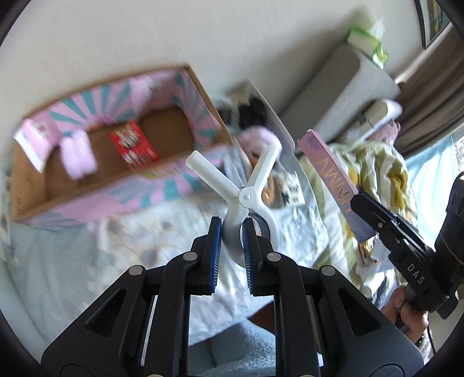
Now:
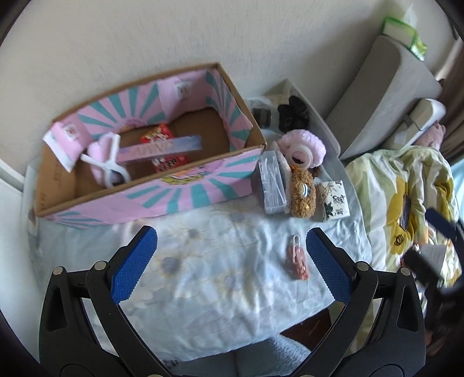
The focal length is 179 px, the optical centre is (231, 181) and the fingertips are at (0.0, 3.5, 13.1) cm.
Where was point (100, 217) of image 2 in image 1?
[77, 216]
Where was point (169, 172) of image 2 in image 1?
[144, 168]
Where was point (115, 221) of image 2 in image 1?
[89, 220]
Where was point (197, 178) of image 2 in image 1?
[171, 173]
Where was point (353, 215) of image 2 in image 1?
[308, 203]
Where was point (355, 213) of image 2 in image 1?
[309, 201]
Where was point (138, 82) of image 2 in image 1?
[110, 80]
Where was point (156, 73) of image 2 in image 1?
[128, 71]
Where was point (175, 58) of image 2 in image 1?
[147, 57]
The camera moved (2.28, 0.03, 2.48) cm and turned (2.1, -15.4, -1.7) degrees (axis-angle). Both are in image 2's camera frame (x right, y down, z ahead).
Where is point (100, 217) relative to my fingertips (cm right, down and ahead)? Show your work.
In image 1: (77, 216)
Lens distortion: too large to triangulate
Depth by eye ≈ 19.5 cm
Right of the camera ≈ -18.3 cm
Down from the camera ≈ 5.0 cm
From the fingertips = (right, down, depth) - fingertips = (-18.3, 5.0, 19.5) - (0.0, 3.5, 13.1) = (-18.3, 1.5, 6.4) cm
If I closed now, would that point be between the fingertips? no
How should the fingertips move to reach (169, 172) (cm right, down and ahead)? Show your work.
In image 1: (144, 168)
Lens distortion: too large to triangulate
Depth by eye ≈ 16.5 cm
Right of the camera ≈ -6.0 cm
Down from the camera ≈ -0.9 cm
From the fingertips = (right, down, depth) - fingertips = (-6.0, -0.9, 16.5) - (0.0, 3.5, 13.1) = (-6.0, -4.4, 3.4) cm
If I closed now, would that point be between the fingertips? no
